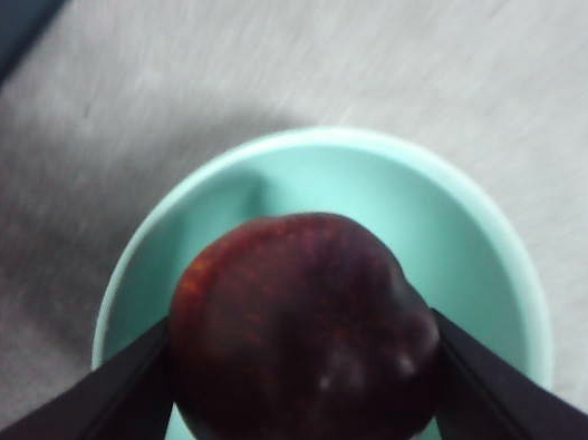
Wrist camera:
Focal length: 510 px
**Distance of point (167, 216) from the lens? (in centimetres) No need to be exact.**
approximately 13 centimetres

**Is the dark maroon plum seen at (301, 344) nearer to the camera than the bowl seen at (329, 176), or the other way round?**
the dark maroon plum

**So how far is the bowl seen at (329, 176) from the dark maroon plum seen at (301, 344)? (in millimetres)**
approximately 72 millimetres

